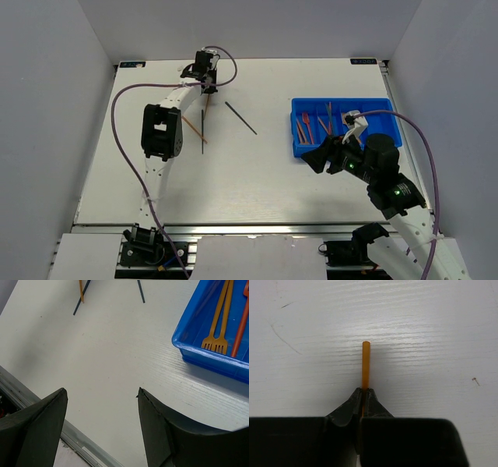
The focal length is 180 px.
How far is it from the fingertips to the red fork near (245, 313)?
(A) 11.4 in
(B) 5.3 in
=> A
